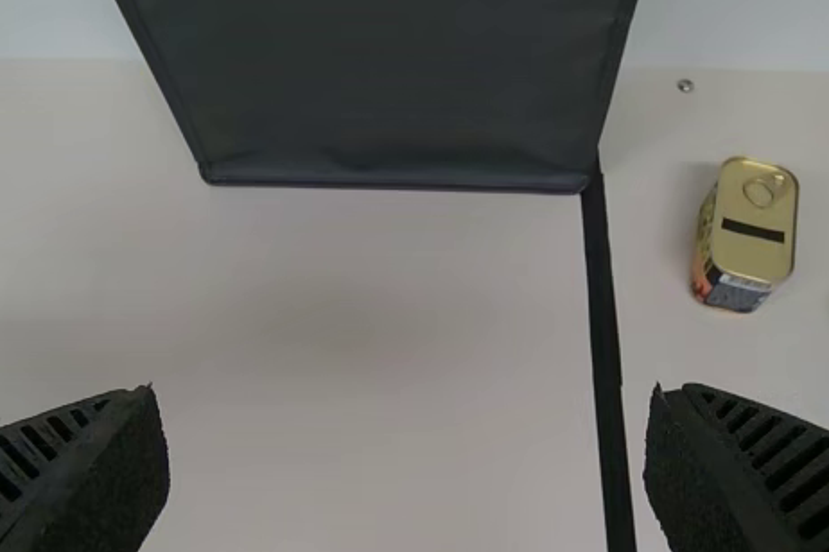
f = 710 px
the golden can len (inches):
4.2
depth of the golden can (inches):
18.7
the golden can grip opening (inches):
2.4
